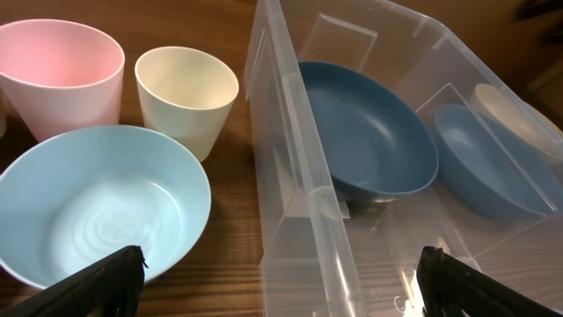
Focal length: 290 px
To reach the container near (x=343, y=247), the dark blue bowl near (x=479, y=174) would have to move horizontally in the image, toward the left.
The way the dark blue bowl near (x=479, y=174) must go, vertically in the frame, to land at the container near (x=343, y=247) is down.
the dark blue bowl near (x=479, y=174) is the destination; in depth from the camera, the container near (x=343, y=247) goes farther
